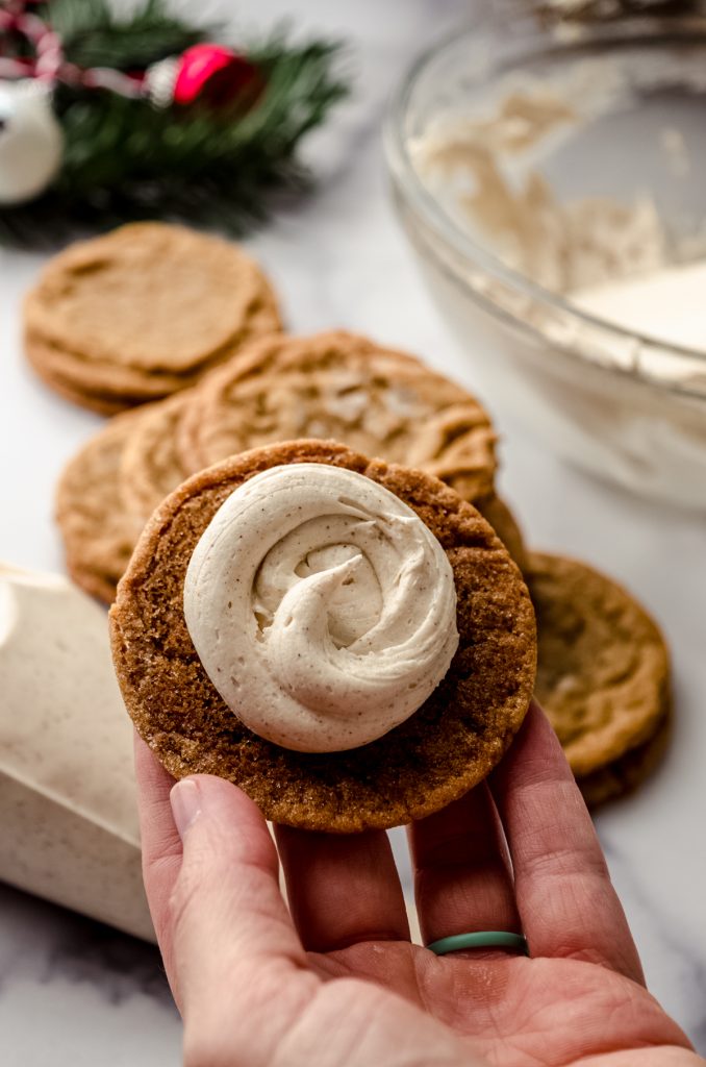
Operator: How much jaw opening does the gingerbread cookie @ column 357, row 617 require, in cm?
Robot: 8.3 cm
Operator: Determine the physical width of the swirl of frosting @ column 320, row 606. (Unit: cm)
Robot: 5.1 cm
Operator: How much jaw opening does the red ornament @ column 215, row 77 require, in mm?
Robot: 25 mm
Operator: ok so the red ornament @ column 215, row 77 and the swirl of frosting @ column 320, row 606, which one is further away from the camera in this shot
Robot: the red ornament
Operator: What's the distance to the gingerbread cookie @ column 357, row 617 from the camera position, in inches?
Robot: 13.1 in
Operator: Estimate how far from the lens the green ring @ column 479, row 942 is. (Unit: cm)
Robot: 34.1 cm
